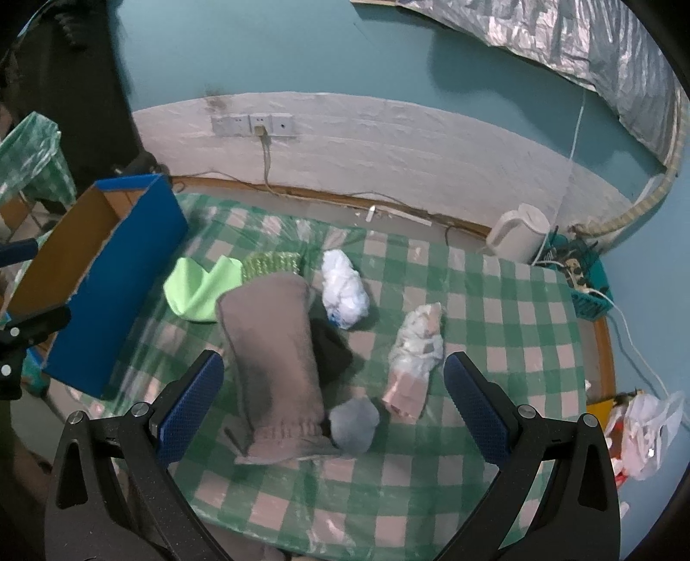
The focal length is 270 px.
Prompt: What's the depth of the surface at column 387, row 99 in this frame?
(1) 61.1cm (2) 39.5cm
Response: 1

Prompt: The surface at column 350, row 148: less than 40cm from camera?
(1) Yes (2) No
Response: 2

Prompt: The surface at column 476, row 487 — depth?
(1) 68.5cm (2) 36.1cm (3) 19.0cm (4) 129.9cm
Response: 3

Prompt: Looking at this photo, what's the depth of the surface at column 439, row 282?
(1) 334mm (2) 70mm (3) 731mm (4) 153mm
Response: 1

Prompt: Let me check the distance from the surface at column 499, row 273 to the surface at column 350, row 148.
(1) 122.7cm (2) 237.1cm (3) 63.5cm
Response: 3

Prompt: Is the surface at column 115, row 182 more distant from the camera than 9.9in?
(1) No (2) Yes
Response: 2

